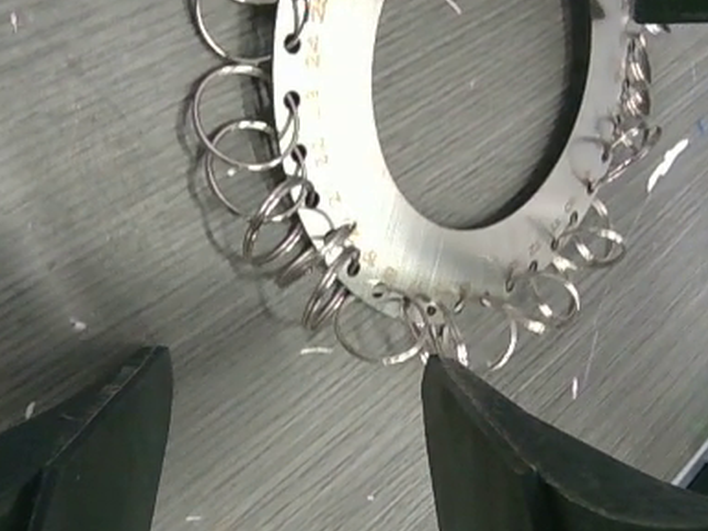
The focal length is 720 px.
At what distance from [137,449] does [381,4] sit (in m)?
0.108

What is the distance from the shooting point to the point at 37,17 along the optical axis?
0.403ft

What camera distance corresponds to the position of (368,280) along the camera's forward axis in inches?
7.17

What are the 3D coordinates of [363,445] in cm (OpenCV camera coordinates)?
(0.2, 4.9, 19.6)

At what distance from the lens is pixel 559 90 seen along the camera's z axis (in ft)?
0.738

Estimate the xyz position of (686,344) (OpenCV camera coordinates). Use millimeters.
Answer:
(142, 34, 317)

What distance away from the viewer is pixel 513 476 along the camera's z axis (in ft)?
0.282

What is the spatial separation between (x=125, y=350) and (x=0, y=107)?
52 millimetres

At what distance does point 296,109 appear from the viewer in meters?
0.154

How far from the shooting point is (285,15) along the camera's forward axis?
0.148m

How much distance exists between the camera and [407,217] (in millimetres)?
185

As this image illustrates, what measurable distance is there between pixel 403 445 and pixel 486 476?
0.362ft

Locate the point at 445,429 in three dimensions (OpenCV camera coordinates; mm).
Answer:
(16, 28, 125)

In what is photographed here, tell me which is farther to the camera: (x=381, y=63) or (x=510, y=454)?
(x=381, y=63)

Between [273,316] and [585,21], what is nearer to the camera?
[273,316]

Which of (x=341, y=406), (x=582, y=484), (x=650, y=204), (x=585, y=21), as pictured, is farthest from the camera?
(x=650, y=204)

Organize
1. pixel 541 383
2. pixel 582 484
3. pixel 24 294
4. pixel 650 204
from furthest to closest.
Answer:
pixel 650 204 > pixel 541 383 > pixel 24 294 > pixel 582 484

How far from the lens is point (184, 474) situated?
15.9 centimetres

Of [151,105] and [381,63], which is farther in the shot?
[381,63]

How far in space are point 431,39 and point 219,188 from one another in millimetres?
71

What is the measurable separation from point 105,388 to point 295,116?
0.071 meters

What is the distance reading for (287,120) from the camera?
154mm

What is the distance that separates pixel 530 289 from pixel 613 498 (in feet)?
0.528
